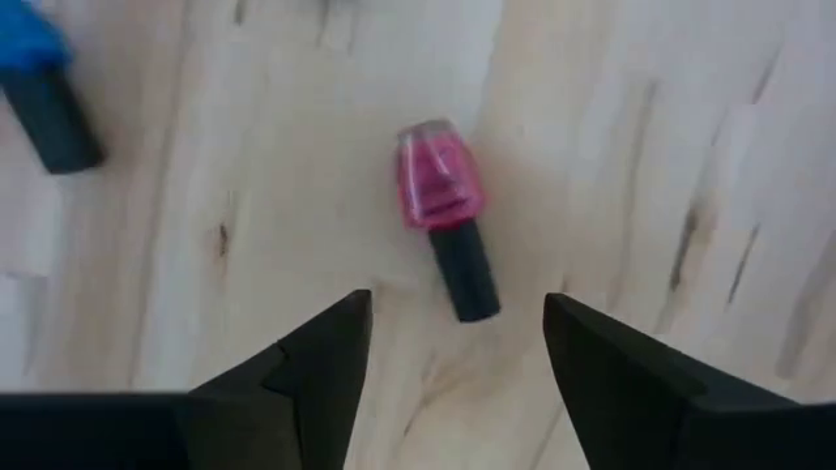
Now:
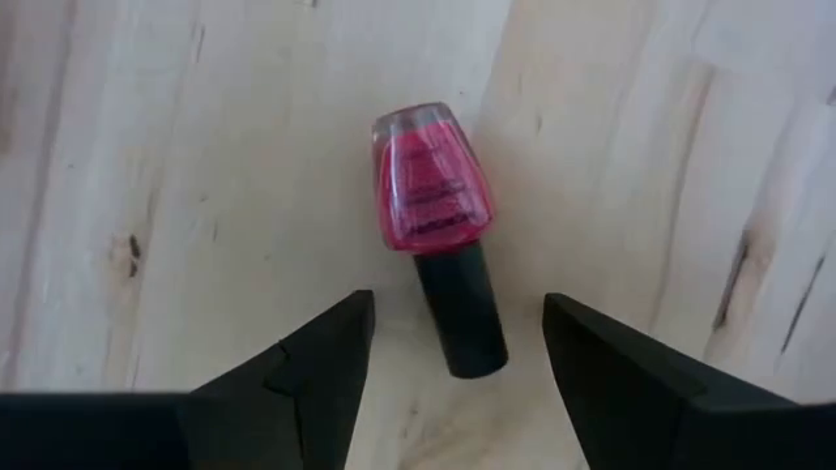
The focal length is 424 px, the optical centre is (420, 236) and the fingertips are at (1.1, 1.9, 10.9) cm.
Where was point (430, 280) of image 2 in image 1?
[439, 248]
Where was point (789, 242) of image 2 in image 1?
[727, 216]
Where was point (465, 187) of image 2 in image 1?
[462, 180]
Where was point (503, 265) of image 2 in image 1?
[496, 236]
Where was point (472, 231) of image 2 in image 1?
[468, 211]
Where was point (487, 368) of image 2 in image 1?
[486, 313]
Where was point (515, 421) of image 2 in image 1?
[512, 359]
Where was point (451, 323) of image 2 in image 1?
[456, 281]
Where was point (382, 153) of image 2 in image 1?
[402, 156]
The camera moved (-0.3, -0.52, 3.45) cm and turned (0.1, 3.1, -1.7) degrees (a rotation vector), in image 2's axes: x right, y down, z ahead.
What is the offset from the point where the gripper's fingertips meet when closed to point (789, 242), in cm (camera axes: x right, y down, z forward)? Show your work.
Same point in image 1: (727, 216)
Lens distortion: small
Corrected for the turn = (727, 216) rotated by (-0.1, -3.1, 1.7) degrees = (694, 226)
Disparity in x = 694 − 789 = -95 px
Pixels from centre = 694 − 420 = 274 px
Depth = (focal length × move right − pixels from centre × move ahead) ÷ disparity = (424 × (-0.3) − 274 × 3.45) ÷ (-95) = (-127.2 − 945.3) ÷ (-95) = -1072.5 ÷ (-95) = 11.3 cm
Right of the camera ≈ 10.0 cm
Down from the camera ≈ 0.2 cm
Offset = (right, down, depth) − fingertips = (10.0, 0.2, 11.3) − (1.1, 1.9, 10.9) = (8.9, -1.7, 0.4) cm
Between the fingers? no
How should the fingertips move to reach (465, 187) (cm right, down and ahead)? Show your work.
Same point in image 1: (462, 180)
Lens distortion: small
Corrected for the turn = (462, 180) rotated by (-0.1, -3.1, 1.7) degrees = (441, 182)
Disparity in x = 441 − 465 = -24 px
Pixels from centre = 441 − 420 = 21 px
Depth = (focal length × move right − pixels from centre × move ahead) ÷ disparity = (424 × (-0.3) − 21 × 3.45) ÷ (-24) = (-127.2 − 72.45) ÷ (-24) = -199.65 ÷ (-24) = 8.3 cm
Right of the camera = (x − centre x) × depth ÷ focal length = (465 − 420) × 8.3 ÷ 424 = 0.9 cm
Down from the camera = (y − centre y) × depth ÷ focal length = (187 − 236) × 8.3 ÷ 424 = -1.0 cm
Offset = (right, down, depth) − fingertips = (0.9, -1.0, 8.3) − (1.1, 1.9, 10.9) = (-0.2, -2.9, -2.6) cm
Between the fingers? no
